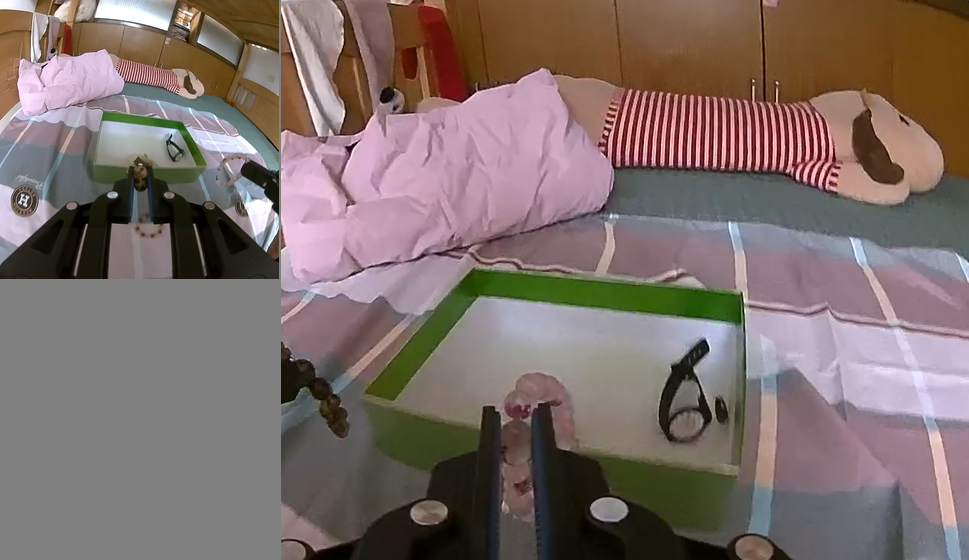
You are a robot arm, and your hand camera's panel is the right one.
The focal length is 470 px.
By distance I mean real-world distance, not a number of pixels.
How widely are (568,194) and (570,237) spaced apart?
72 mm

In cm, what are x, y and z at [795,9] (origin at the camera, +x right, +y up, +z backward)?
(47.8, 68.5, -101.8)

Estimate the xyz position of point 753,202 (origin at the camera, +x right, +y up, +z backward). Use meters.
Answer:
(0.243, 0.143, -0.846)

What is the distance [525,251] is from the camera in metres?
0.67

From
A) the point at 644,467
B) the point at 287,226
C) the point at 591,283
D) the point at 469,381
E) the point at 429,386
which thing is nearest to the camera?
the point at 644,467

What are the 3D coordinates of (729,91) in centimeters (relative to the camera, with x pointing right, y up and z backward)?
(29.2, 48.9, -115.4)

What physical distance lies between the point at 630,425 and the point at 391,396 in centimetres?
20.0

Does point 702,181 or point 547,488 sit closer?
point 547,488

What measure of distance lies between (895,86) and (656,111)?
706 mm

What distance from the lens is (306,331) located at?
481 millimetres

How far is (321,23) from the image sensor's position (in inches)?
25.09

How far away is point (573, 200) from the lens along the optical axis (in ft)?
2.40

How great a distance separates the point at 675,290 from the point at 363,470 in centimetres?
31.7

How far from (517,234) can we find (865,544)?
24.25 inches

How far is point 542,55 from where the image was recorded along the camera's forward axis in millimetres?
1166

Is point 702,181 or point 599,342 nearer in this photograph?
point 599,342

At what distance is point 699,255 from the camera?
0.66 metres

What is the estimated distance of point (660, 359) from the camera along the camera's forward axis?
449 mm

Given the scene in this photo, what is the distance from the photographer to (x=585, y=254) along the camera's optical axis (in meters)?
0.66

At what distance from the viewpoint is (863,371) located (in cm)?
43.6

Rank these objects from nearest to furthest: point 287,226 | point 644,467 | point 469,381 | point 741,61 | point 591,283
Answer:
1. point 644,467
2. point 469,381
3. point 591,283
4. point 287,226
5. point 741,61

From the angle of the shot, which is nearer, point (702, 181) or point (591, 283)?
point (591, 283)

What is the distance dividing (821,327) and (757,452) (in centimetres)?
20.3
